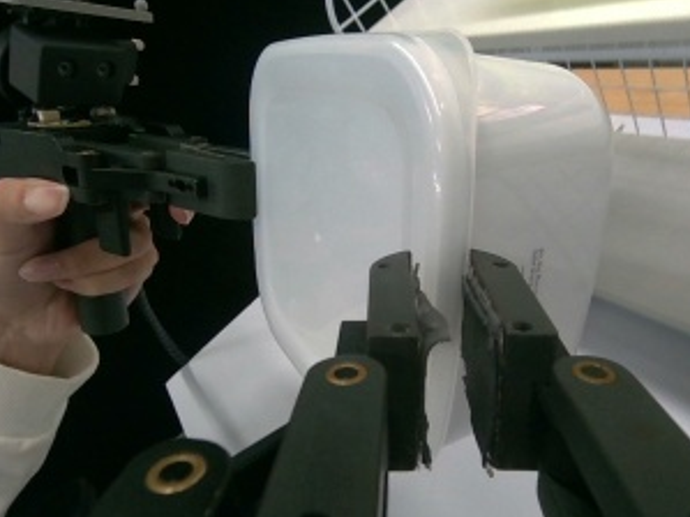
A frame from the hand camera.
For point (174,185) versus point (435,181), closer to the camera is point (435,181).
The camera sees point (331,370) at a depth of 0.069 m.
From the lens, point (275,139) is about 0.191 m away.
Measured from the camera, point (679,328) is 0.277 m away.
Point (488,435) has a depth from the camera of 0.077 m.
